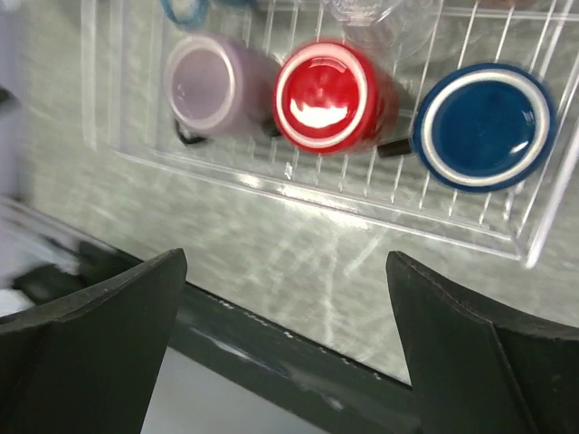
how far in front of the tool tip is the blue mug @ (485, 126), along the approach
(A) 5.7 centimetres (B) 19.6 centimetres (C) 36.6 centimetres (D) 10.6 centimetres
D

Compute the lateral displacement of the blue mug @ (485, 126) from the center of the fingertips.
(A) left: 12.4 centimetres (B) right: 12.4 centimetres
B

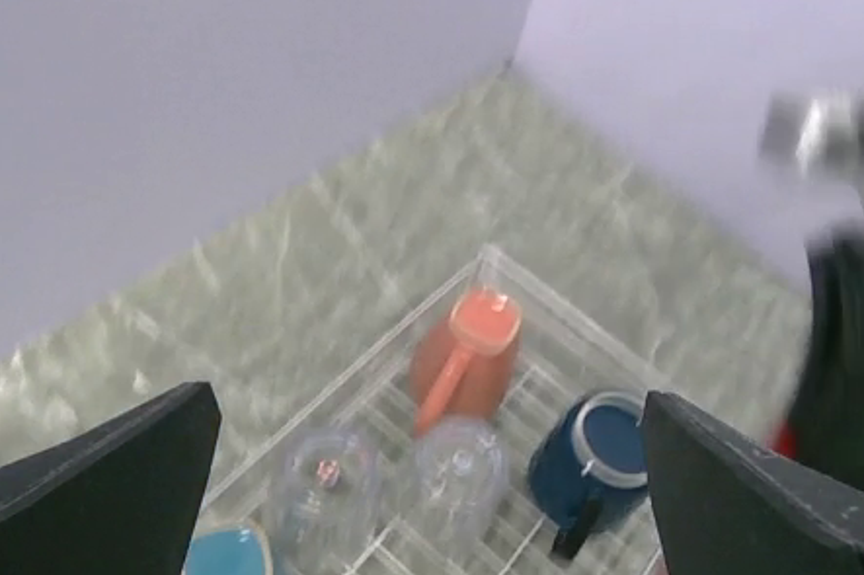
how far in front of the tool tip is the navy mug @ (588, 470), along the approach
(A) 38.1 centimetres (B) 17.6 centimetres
B

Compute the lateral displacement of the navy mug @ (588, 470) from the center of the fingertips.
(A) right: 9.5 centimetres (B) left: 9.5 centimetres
A

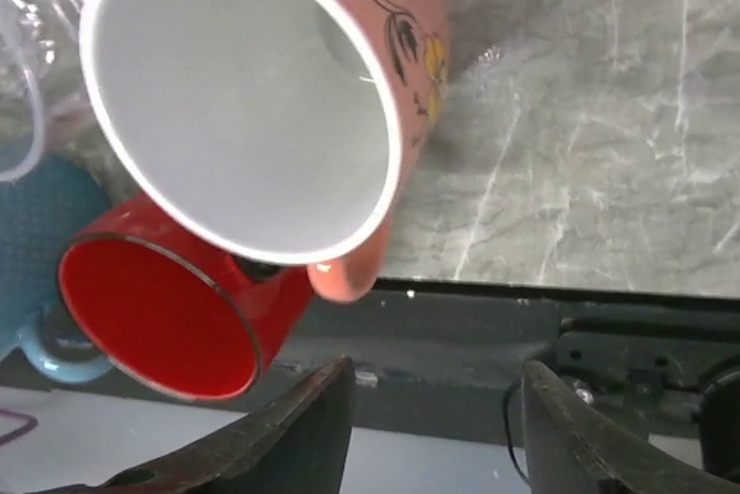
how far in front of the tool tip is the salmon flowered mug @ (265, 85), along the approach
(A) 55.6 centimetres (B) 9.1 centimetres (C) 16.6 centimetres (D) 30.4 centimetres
B

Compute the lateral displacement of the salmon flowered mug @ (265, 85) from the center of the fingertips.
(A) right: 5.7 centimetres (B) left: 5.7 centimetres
B

